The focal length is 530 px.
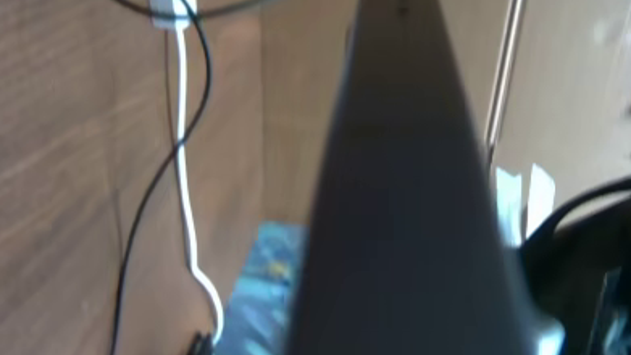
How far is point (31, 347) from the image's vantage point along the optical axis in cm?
36.7

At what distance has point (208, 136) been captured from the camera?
2.270ft

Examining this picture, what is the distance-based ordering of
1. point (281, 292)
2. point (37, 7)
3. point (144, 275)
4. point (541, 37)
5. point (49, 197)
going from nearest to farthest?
point (37, 7), point (49, 197), point (144, 275), point (541, 37), point (281, 292)

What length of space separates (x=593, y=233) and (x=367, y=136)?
0.172 meters

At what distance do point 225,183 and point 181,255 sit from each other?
0.568 feet

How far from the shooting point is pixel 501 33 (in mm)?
877

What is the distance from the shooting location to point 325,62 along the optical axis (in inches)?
37.13

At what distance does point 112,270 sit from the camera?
0.468 metres

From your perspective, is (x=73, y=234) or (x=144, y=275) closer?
(x=73, y=234)

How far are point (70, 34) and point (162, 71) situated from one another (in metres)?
0.157

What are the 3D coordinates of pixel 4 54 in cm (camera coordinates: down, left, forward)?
(-7.1, 17.9, 31.7)

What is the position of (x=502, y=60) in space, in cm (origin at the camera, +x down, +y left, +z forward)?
(-20.6, -33.1, 89.8)

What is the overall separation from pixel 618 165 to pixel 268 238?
2.339 ft

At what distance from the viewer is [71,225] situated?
1.317 feet

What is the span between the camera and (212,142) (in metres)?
0.710

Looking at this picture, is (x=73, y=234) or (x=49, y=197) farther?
(x=73, y=234)

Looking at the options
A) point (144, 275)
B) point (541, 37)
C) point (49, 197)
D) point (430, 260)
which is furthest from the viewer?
point (541, 37)

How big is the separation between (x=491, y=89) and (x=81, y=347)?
76.0cm

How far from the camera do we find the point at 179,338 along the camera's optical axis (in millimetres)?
653

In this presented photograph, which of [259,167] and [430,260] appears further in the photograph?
[259,167]

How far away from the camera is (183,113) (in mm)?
587

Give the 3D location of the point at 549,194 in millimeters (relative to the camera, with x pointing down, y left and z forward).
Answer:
(34, -462, 999)

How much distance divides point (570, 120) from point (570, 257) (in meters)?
0.816
